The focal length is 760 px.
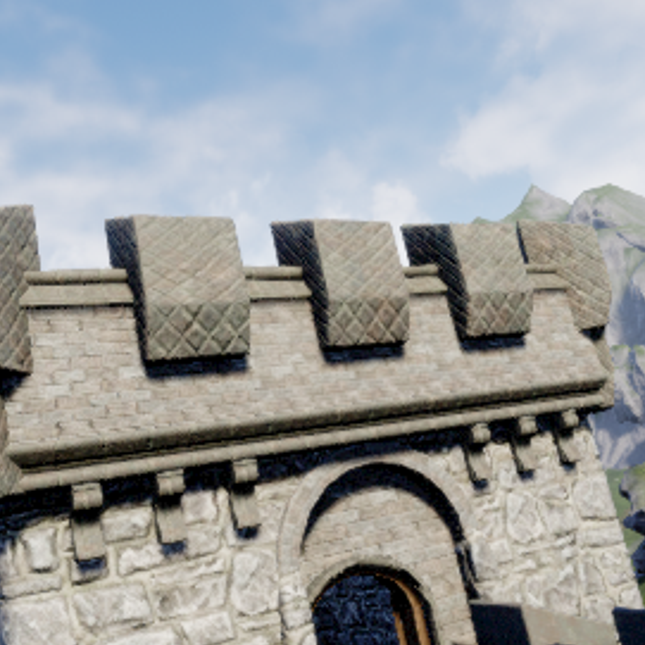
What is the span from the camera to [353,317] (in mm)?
10609

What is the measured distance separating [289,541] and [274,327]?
286cm

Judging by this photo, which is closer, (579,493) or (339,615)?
(579,493)

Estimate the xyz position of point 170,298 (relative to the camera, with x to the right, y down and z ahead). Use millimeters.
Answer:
(-1856, -270, 9233)

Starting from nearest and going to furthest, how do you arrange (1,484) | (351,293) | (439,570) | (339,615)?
1. (1,484)
2. (351,293)
3. (439,570)
4. (339,615)

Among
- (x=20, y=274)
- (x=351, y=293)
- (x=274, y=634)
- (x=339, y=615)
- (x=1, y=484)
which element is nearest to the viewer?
(x=1, y=484)

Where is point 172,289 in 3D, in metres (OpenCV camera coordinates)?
(-1.84, -0.39, 9.29)

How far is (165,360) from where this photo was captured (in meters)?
9.27

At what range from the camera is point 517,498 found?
1213cm

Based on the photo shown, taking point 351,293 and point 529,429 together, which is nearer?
point 351,293

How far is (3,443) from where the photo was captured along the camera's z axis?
27.0 ft

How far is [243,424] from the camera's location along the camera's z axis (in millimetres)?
9691

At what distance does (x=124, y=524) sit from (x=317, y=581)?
113 inches

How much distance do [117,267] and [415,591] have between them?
20.6 ft

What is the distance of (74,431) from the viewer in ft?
28.5

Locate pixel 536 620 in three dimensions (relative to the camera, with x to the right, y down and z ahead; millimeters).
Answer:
(2627, 3675, 9343)

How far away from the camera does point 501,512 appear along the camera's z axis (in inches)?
468

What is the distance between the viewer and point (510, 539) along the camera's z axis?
38.7 ft

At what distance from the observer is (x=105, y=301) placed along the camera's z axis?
9.29 metres

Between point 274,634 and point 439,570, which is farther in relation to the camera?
point 439,570

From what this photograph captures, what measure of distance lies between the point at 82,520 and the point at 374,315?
4716mm

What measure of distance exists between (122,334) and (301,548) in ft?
12.8

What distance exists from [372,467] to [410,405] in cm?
115
